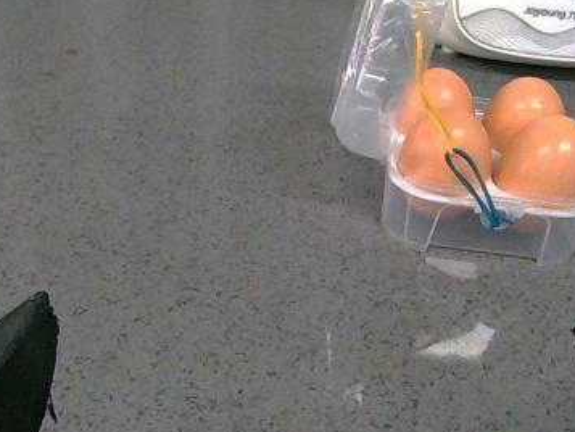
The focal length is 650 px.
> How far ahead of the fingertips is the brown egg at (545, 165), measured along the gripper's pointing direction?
7.1 inches
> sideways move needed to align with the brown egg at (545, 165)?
Right by 4.8 inches
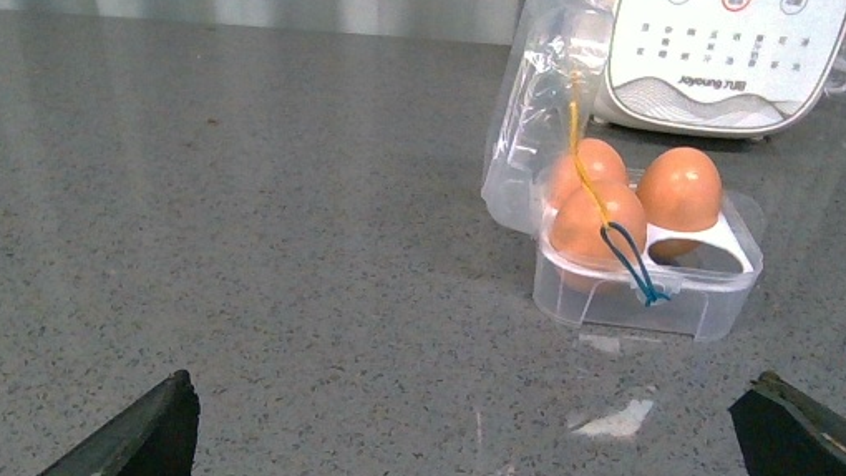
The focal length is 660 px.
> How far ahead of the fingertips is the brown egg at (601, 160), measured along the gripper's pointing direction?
9.2 inches
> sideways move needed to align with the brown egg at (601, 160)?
Right by 3.5 inches
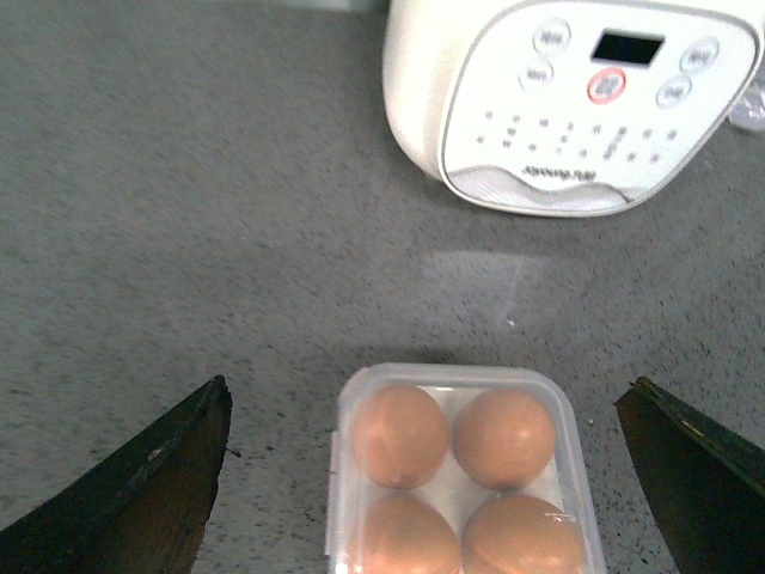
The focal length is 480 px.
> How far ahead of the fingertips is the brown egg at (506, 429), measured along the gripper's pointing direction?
2.5 inches
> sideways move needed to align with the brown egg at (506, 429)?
Right by 1.7 inches
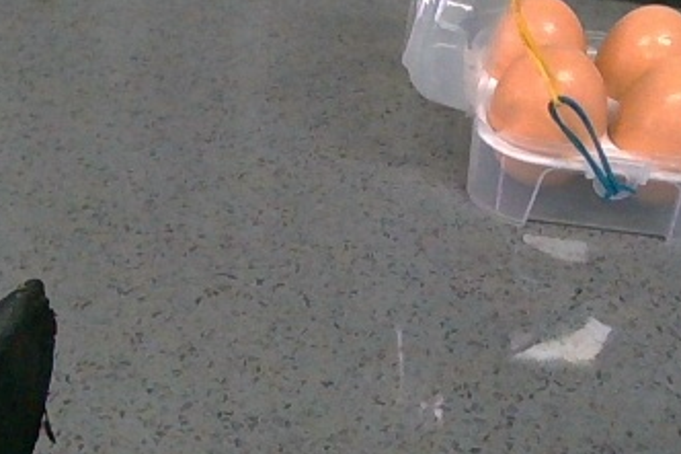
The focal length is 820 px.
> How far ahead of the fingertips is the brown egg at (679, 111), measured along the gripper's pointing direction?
7.1 inches
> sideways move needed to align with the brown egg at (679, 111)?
Right by 4.9 inches
